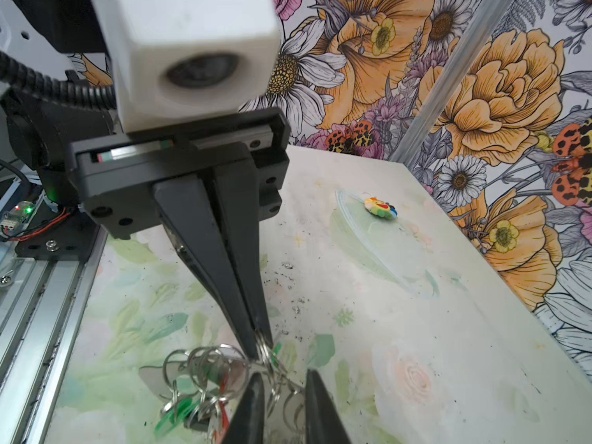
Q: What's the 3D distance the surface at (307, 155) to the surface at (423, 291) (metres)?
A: about 0.388 metres
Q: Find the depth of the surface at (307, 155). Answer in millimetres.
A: about 664 millimetres
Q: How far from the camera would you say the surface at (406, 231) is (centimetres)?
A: about 56.1 centimetres
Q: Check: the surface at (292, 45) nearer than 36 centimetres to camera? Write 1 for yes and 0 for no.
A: 0
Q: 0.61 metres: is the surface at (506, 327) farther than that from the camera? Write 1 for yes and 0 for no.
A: 0
